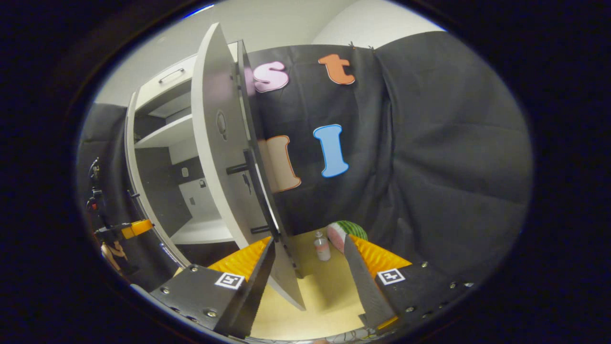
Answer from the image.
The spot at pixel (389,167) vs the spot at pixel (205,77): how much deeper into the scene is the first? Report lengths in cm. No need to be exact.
69cm
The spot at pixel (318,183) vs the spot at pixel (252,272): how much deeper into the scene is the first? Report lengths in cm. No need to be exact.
75cm
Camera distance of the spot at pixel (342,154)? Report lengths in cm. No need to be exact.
79cm
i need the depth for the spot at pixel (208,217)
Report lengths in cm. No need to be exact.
64cm
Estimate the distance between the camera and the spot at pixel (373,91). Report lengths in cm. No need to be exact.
68cm
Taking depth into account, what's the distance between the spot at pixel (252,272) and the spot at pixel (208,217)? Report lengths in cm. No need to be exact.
74cm
